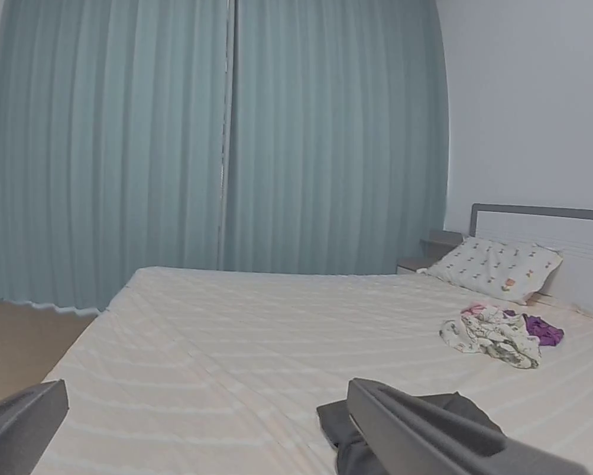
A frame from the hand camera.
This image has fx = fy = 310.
Comparing the spot at pixel 225,234 with the spot at pixel 26,343, the nearer to the camera is the spot at pixel 26,343.
Checking the spot at pixel 47,41 against the spot at pixel 219,383, the one with less depth is the spot at pixel 219,383.
The spot at pixel 177,21 sits 5.3 ft from the camera.
The camera is separated from the spot at pixel 218,142 by 5.9 ft.
Seen from the camera, the spot at pixel 317,209 lies at a depth of 6.6 ft.
Measured point to point, the spot at pixel 225,234 and the spot at pixel 317,209 are 2.0 ft apart.
